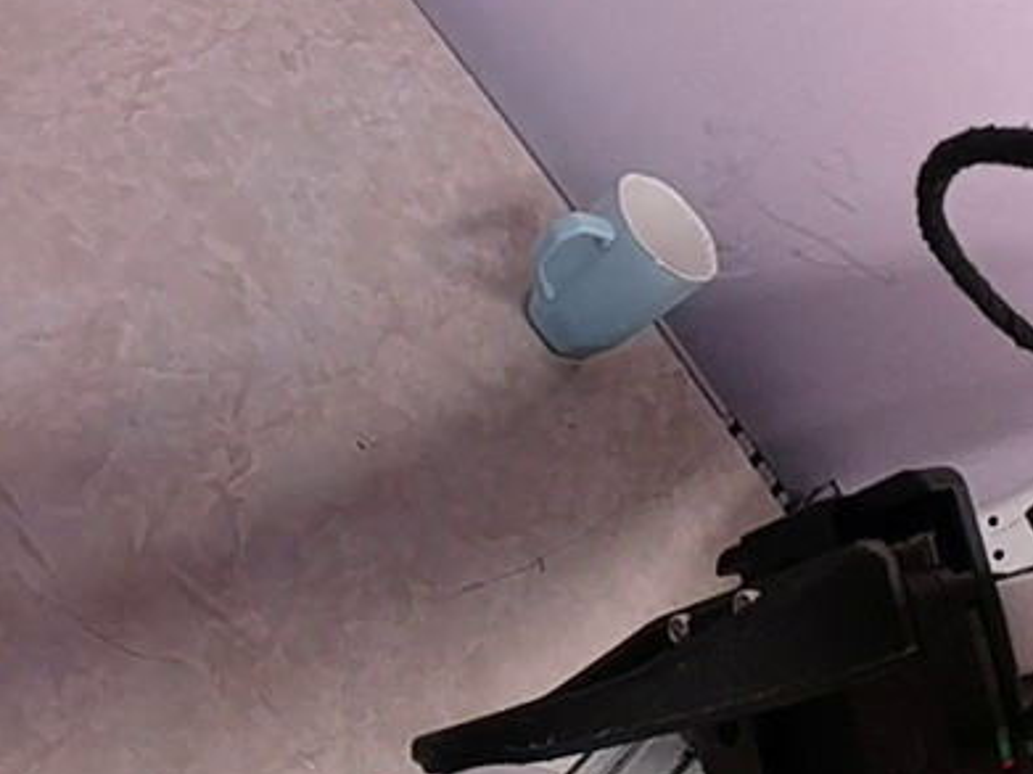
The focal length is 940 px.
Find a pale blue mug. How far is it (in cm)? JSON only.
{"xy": [619, 262], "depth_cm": 54.4}
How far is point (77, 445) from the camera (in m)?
0.384
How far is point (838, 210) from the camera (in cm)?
68.0
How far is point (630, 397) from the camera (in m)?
0.639
